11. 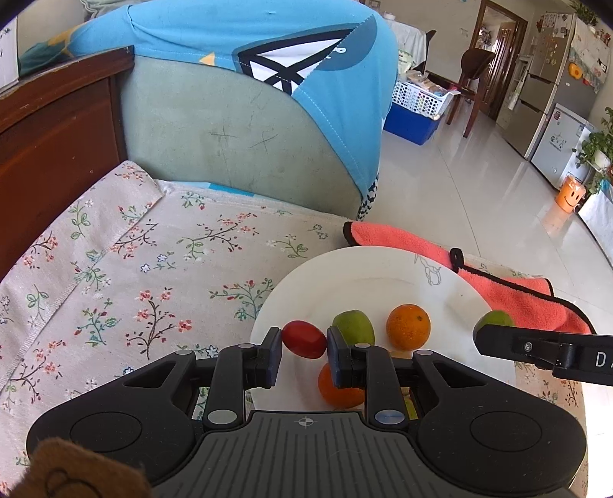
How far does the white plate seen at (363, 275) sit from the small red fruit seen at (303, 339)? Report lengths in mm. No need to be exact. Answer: 114mm.
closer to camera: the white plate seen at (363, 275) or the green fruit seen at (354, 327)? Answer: The green fruit.
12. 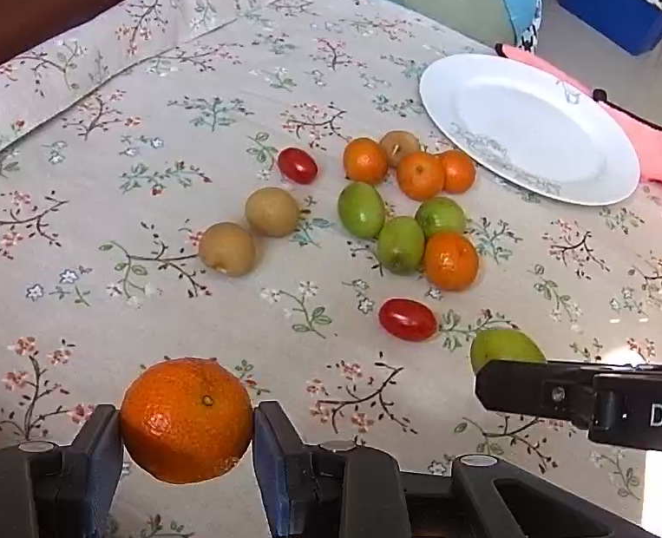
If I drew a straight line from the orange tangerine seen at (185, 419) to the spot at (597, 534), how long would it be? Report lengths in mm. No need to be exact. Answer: 91mm.
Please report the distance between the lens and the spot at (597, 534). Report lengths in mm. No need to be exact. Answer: 80mm.
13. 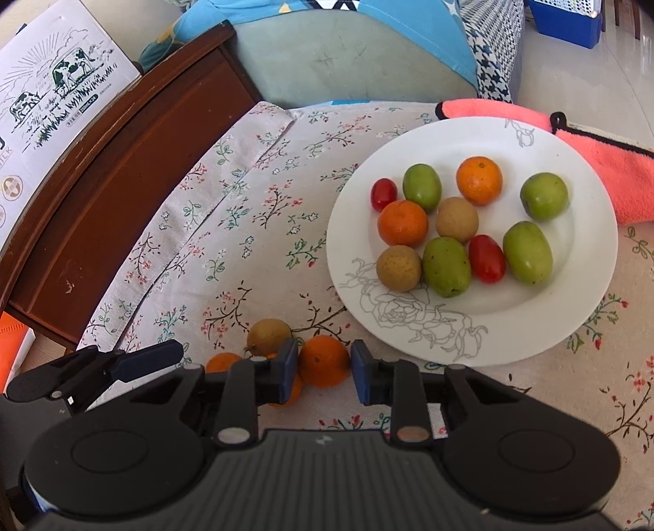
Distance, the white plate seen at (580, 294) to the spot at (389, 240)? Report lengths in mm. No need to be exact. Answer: 125mm.
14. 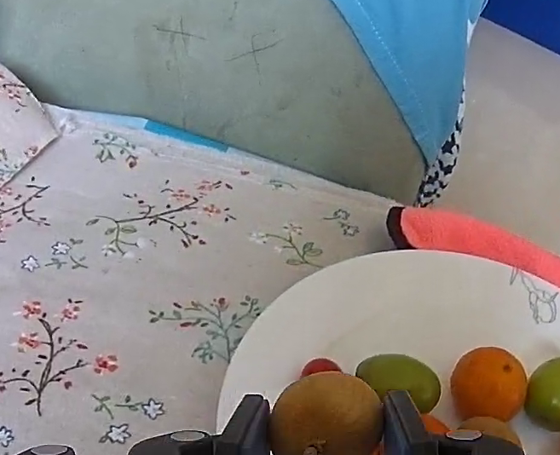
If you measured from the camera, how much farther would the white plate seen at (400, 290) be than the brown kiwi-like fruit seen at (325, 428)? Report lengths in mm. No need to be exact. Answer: 169mm.
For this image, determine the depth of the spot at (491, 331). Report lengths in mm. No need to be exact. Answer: 298mm.
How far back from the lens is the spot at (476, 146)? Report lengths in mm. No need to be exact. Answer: 1148mm.
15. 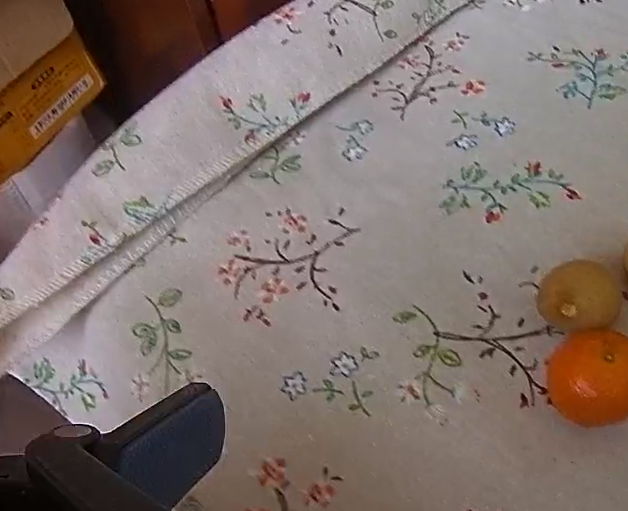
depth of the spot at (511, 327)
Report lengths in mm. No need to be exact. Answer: 247mm.
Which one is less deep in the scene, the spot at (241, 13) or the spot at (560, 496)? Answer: The spot at (560, 496).
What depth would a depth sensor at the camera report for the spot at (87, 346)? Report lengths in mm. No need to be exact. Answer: 296mm.
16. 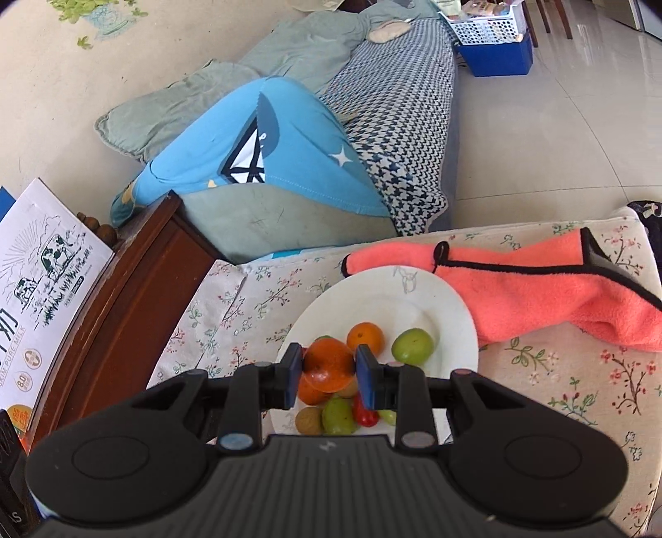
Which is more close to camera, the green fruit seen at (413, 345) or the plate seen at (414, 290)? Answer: The green fruit.
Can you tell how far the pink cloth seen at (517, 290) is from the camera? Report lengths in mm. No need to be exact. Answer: 198mm.
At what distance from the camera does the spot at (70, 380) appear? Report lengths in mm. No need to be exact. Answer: 301mm.
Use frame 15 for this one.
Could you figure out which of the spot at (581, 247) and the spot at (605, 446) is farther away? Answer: The spot at (581, 247).
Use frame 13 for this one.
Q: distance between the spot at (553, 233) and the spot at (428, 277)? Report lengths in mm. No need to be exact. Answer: 93mm.
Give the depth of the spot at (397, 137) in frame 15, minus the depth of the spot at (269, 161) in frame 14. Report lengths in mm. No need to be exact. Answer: -97mm.
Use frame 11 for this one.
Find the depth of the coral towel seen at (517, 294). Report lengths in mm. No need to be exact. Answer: 221mm.
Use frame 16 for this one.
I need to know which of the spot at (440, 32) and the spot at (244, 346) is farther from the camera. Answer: The spot at (440, 32).
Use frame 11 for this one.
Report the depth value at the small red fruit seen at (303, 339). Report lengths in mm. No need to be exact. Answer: 142mm.
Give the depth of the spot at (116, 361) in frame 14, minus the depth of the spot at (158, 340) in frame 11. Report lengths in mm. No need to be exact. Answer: 83mm.
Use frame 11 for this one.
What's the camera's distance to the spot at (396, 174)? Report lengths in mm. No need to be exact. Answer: 1174mm.
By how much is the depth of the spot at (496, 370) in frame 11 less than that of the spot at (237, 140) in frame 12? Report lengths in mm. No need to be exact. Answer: 245mm.
